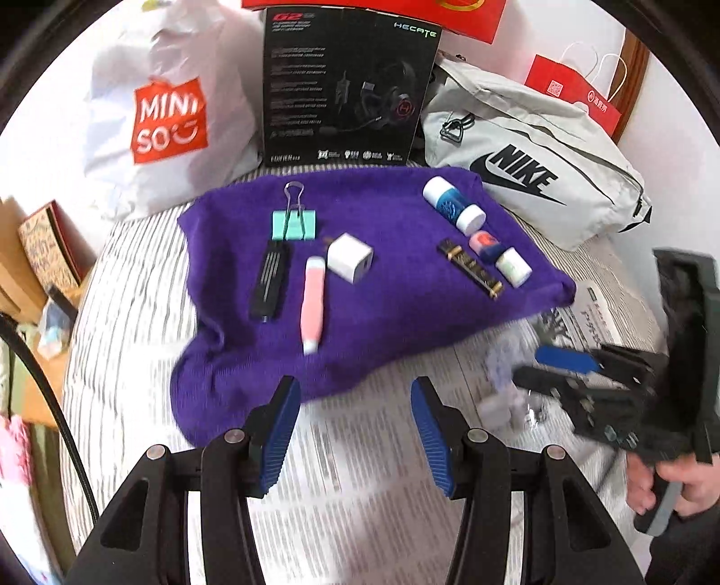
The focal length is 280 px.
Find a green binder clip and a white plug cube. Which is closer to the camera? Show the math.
Green binder clip: at (294, 224), depth: about 24.9 cm
White plug cube: at (349, 257), depth: about 21.7 cm
Compare the depths: 21.7 < 24.9
Answer: white plug cube
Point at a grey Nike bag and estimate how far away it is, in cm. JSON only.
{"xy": [531, 175], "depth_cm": 28.4}
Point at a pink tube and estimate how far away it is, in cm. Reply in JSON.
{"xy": [312, 301], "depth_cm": 20.8}
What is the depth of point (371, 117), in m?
0.30
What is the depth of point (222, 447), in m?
0.07
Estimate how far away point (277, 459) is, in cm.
7.9
